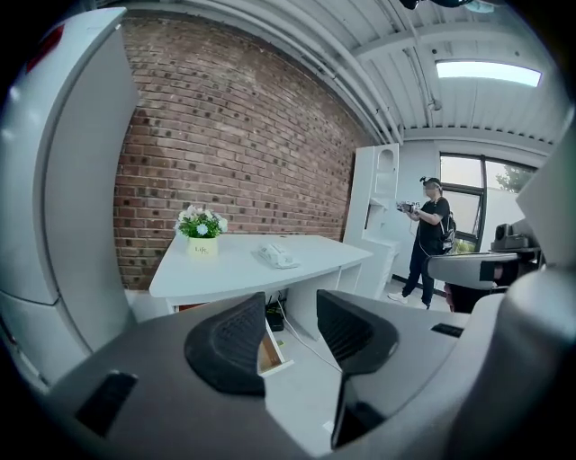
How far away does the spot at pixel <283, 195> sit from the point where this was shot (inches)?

around 43.1 in

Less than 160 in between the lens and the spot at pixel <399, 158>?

yes

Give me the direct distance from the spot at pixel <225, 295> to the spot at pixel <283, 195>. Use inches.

around 35.4 in

